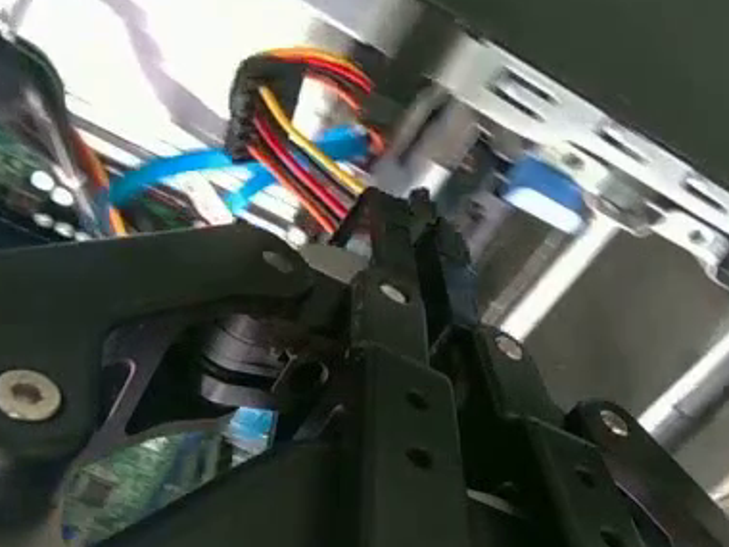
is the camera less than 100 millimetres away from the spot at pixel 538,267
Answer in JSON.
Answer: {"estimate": false}
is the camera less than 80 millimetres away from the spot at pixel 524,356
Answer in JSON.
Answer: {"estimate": false}
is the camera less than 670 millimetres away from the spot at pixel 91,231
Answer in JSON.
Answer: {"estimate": true}
